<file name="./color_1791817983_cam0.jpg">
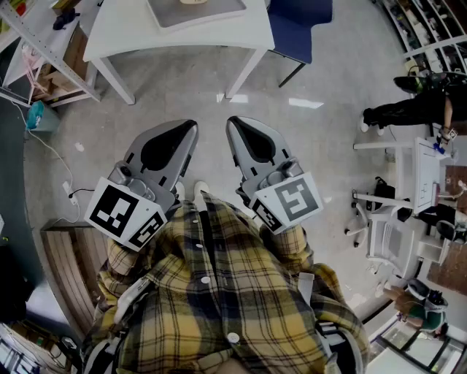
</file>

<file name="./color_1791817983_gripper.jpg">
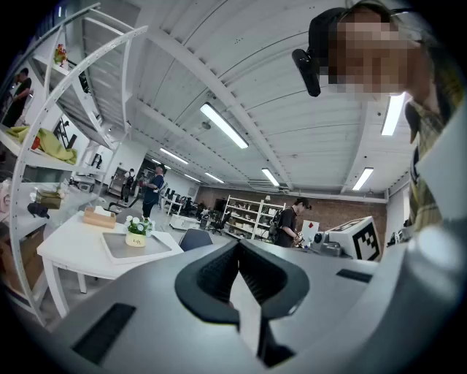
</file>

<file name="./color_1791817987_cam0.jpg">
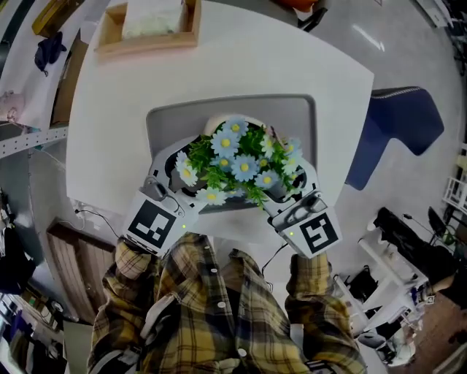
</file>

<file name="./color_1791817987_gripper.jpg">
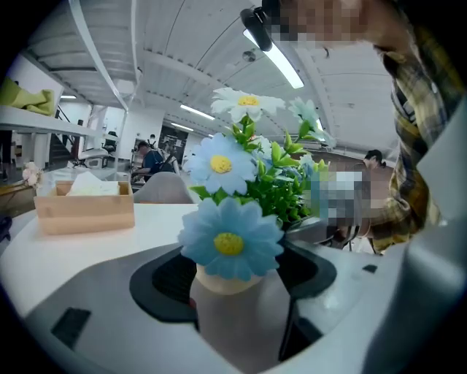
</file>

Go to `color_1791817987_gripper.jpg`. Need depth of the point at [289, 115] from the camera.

The point at [289, 115] sits 2.79 meters from the camera.

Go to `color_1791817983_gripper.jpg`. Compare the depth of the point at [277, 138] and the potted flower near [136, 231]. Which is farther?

Comparing the point at [277, 138] with the potted flower near [136, 231], the object at greater depth is the point at [277, 138].

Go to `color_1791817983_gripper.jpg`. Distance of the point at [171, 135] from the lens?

The point at [171, 135] lies at roughly 3.29 meters from the camera.

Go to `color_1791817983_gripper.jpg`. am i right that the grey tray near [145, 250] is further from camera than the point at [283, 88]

No.

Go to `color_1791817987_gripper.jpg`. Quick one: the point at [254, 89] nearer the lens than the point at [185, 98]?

Yes.

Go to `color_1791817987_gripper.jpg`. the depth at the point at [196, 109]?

The point at [196, 109] is at a depth of 3.10 meters.

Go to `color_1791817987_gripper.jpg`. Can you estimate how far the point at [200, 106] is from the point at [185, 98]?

A straight line from the point at [185, 98] to the point at [200, 106] would be 0.63 meters long.

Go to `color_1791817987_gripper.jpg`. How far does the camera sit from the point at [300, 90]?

Relative to the camera, the point at [300, 90] sits at a depth of 1.70 meters.

